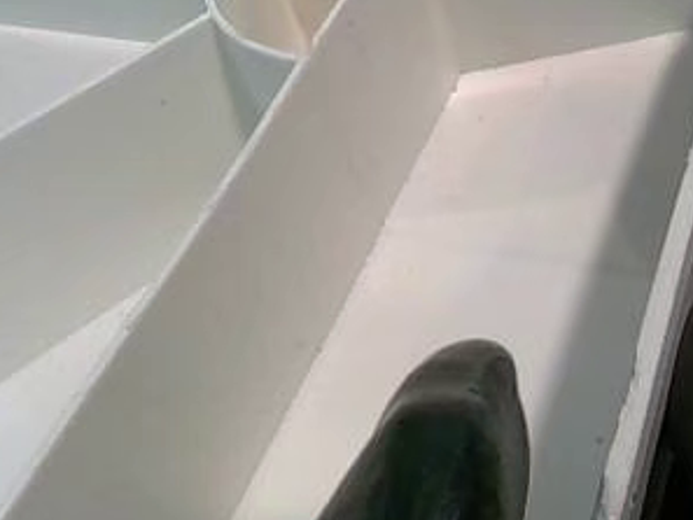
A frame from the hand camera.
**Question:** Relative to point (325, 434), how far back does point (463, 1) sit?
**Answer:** 0.036 m.

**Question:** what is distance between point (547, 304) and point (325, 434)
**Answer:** 0.037 m.

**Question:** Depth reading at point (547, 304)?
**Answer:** 0.140 m.

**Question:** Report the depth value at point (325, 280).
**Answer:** 0.151 m.

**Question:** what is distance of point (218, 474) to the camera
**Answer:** 0.132 m.

